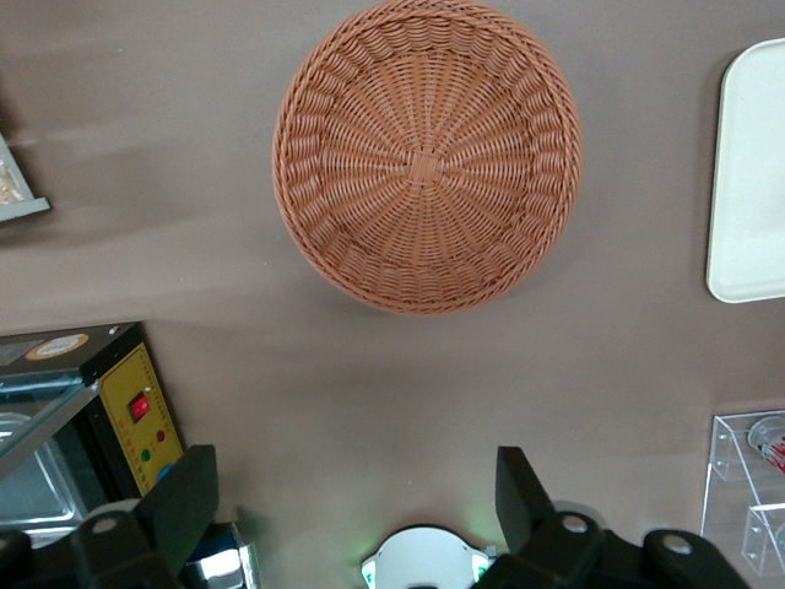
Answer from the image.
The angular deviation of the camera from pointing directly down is 21 deg.
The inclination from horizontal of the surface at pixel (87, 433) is 26 deg.
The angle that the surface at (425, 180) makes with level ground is 2 deg.
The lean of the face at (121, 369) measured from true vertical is 2 deg.
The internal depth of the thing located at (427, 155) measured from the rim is 5 cm.
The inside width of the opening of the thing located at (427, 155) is 27 cm.
